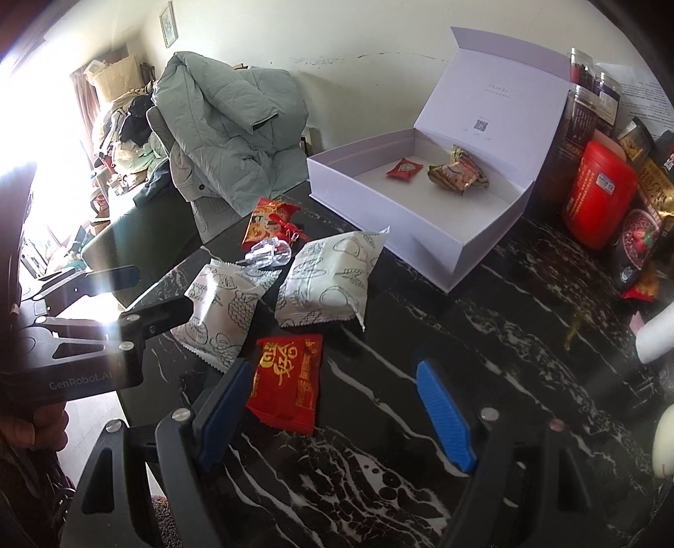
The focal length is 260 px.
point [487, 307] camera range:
0.213 m.
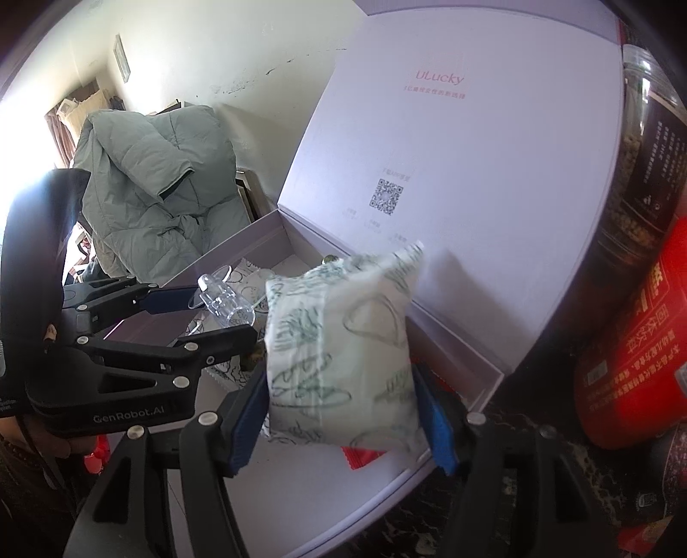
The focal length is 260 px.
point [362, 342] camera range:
0.088 m.
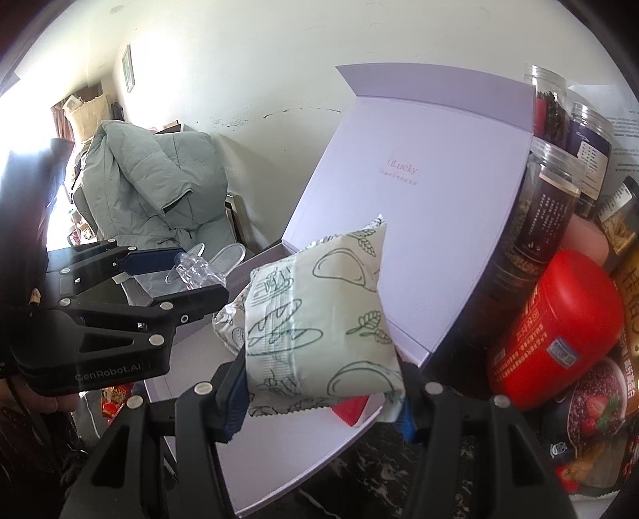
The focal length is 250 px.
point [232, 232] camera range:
0.814 m.
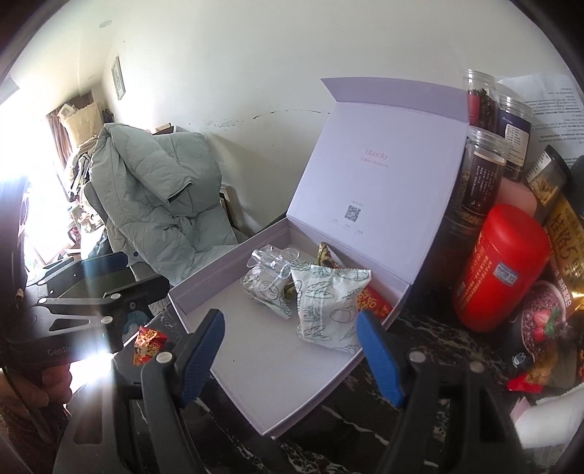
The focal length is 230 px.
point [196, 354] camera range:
0.078 m.
